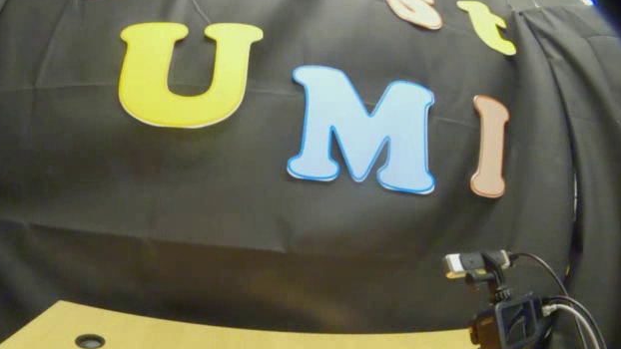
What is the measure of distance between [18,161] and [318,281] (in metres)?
0.603

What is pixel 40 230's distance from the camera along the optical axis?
15.86 inches

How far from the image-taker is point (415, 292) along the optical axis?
1.862 feet

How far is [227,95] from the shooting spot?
0.529 metres

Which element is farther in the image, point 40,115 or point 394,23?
point 394,23

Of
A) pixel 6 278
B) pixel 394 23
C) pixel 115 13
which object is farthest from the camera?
pixel 394 23

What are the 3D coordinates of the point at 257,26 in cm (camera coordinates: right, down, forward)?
(-7.6, -32.4, 54.8)

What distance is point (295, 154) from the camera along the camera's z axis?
1.798ft

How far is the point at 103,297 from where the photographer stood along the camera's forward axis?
0.435 metres

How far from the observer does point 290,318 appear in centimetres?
51.8

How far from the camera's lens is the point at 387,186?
1.856 feet

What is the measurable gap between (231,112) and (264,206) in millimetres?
192

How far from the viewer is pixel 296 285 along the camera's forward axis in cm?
51.4

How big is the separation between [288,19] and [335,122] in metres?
0.251

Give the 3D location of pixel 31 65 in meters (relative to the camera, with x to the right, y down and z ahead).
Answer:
(-0.495, -0.281, 0.410)

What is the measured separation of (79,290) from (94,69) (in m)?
0.474

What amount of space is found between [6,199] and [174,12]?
1.712 feet

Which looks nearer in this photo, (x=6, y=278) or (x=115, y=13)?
(x=6, y=278)

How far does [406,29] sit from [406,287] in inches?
23.54

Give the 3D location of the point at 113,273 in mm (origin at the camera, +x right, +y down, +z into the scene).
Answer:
(-333, 189, 444)

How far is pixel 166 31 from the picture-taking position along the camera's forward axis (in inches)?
19.81

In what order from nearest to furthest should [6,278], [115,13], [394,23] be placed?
[6,278] < [115,13] < [394,23]
